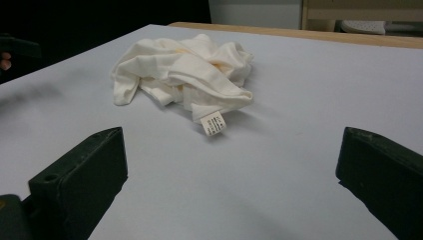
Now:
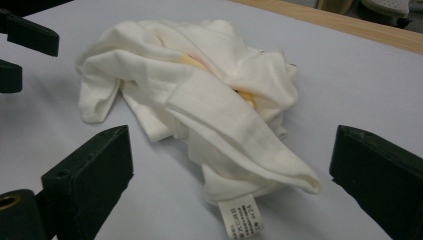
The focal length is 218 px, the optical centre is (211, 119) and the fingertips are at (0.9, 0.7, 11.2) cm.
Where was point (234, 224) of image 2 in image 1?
[209, 127]
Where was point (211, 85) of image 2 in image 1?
[191, 58]
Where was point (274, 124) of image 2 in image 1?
[237, 83]
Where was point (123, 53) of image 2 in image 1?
[141, 56]
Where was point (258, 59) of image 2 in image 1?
[221, 47]
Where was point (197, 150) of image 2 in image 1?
[187, 99]
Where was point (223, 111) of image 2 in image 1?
[198, 68]
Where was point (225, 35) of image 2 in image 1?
[204, 41]
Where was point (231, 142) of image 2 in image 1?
[203, 83]
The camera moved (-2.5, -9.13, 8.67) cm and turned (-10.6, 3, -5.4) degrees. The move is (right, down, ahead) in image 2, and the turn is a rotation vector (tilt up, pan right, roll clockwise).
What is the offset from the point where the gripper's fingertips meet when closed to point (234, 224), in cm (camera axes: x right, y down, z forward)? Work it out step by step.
Same point in image 1: (209, 127)
Lens distortion: small
Corrected for the turn = (209, 127) rotated by (10.6, -3, 5.4) degrees = (199, 86)
Disparity in y = 86 - 224 = -138 px
Pixels from centre = 86 - 119 = -33 px
Depth = (focal length * move down - pixels from centre * move ahead) / disparity = (218 * (-9.13) - (-33) * 8.67) / (-138) = (-1990.34 - (-286.11)) / (-138) = -1704.23 / (-138) = 12.3 cm
Right of the camera = (x - centre x) * depth / focal length = (234 - 211) * 12.3 / 218 = 1.3 cm
Down from the camera = (y - centre y) * depth / focal length = (224 - 119) * 12.3 / 218 = 5.9 cm
From the fingertips = (right, down, depth) - fingertips = (1.3, 5.9, 12.3) - (0.9, 0.7, 11.2) = (0.4, 5.2, 1.1) cm
Between the fingers? no
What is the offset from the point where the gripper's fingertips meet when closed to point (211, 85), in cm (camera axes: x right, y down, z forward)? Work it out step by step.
Same point in image 1: (191, 58)
Lens distortion: small
Corrected for the turn = (191, 58) rotated by (10.6, -3, 5.4) degrees = (186, 9)
Disparity in y = 9 - 85 = -76 px
Pixels from centre = 9 - 119 = -110 px
Depth = (focal length * move down - pixels from centre * move ahead) / disparity = (218 * (-9.13) - (-110) * 8.67) / (-76) = (-1990.34 - (-953.7)) / (-76) = -1036.64 / (-76) = 13.6 cm
Right of the camera = (x - centre x) * depth / focal length = (211 - 211) * 13.6 / 218 = 0.0 cm
Down from the camera = (y - centre y) * depth / focal length = (85 - 119) * 13.6 / 218 = -2.1 cm
From the fingertips = (right, down, depth) - fingertips = (0.0, -2.1, 13.6) - (0.9, 0.7, 11.2) = (-0.9, -2.8, 2.4) cm
Between the fingers? no
